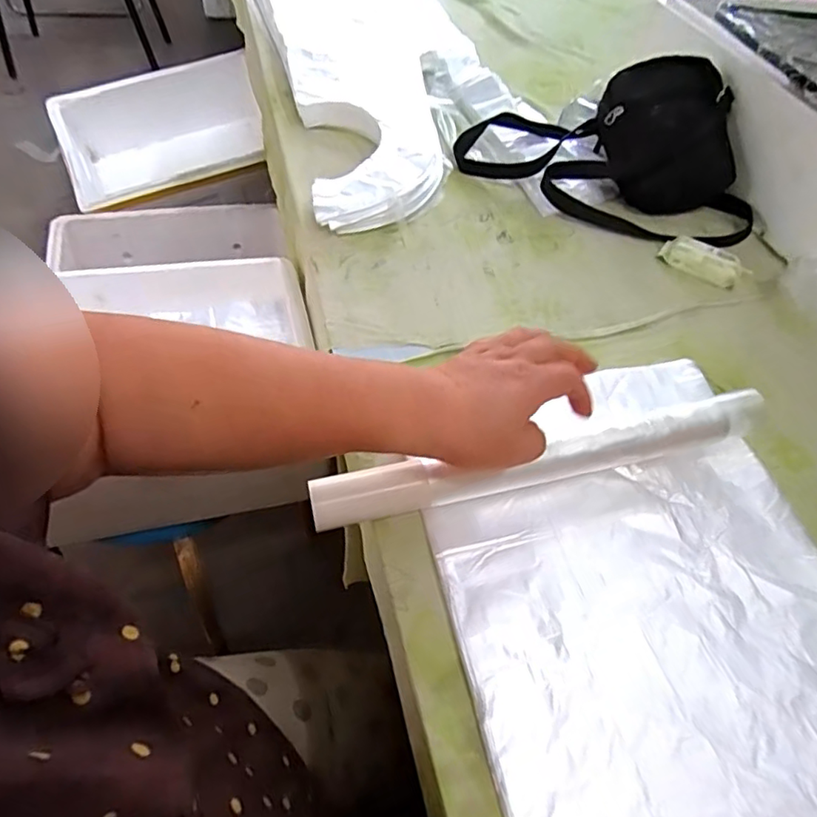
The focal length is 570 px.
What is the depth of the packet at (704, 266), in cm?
68.0
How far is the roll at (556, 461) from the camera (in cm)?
47.8
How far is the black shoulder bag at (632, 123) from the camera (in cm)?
74.4
